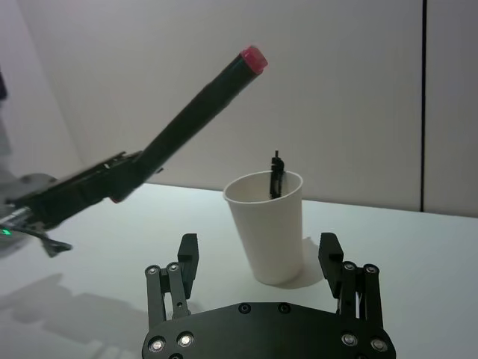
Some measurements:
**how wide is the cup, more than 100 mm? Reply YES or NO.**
NO

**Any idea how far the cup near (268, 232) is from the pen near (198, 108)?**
It's about 179 mm.

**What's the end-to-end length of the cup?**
It measures roughly 130 mm.

